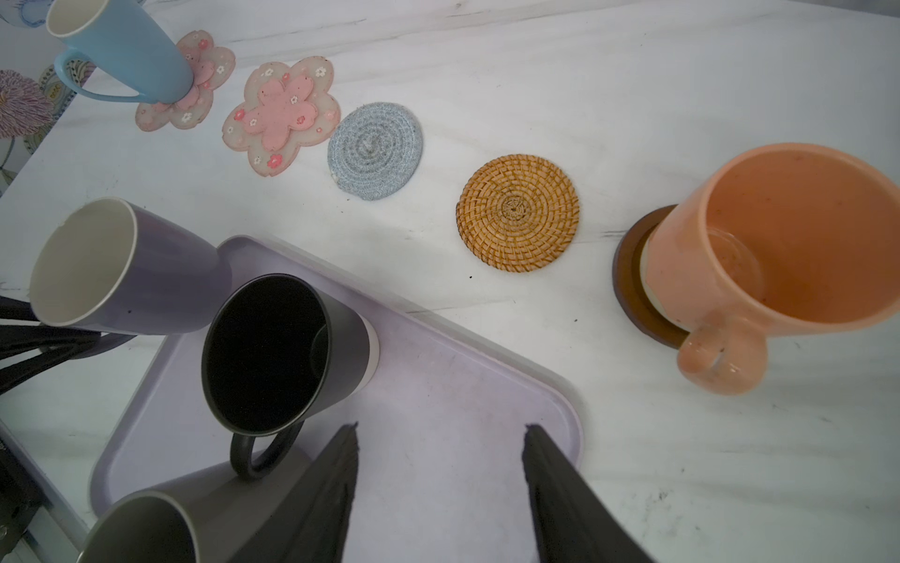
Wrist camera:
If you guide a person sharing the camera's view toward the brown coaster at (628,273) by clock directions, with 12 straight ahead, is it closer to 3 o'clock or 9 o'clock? 3 o'clock
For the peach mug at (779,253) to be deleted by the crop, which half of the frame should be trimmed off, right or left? right
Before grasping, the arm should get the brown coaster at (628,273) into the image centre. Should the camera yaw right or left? right
